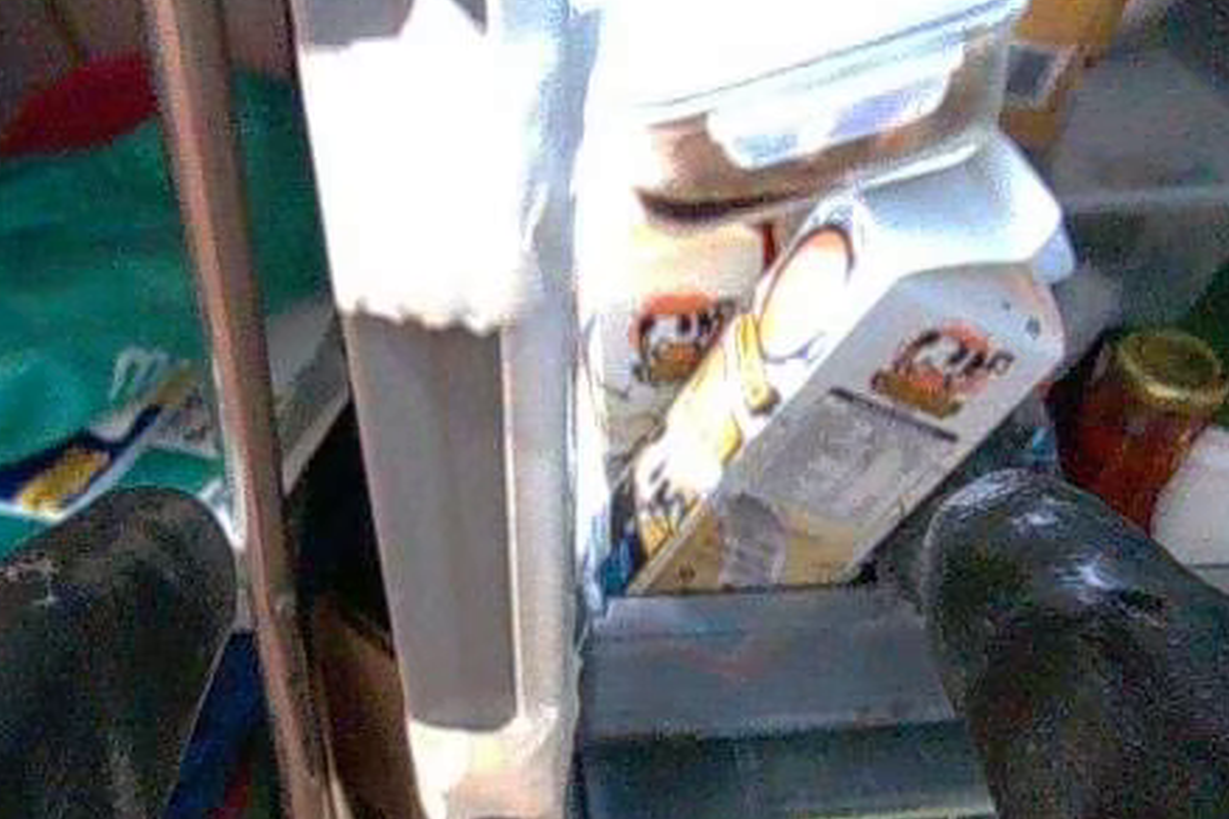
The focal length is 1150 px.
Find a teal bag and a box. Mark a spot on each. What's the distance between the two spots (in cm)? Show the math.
Teal bag: at (54, 256), depth ≈ 49.4 cm
Box: at (902, 323), depth ≈ 34.0 cm
Offset across the image ≈ 31.9 cm
Depth offset = 49.4 − 34.0 = 15.4 cm
Total distance = √(offset across the image² + depth offset²) = √(31.9² + 15.4²) = 35.4 cm
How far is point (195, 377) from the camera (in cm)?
50.6
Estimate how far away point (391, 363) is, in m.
0.166
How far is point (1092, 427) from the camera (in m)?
0.403
